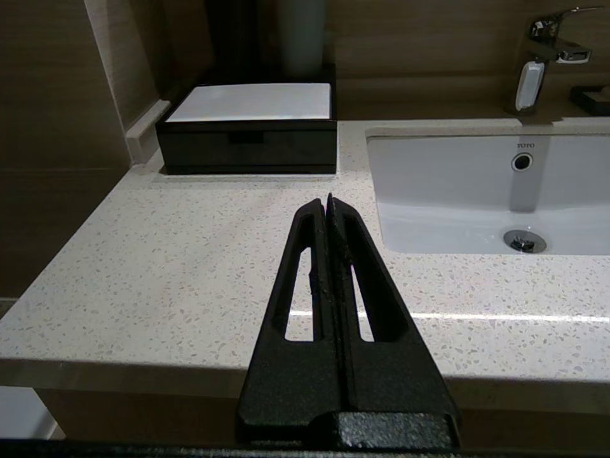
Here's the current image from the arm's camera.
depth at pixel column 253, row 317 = 13.0 in
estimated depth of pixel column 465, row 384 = 11.3 in
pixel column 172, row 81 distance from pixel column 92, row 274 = 17.9 in
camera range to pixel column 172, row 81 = 28.2 in
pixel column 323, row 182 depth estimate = 20.0 in
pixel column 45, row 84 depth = 20.4 in
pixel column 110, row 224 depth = 17.5 in
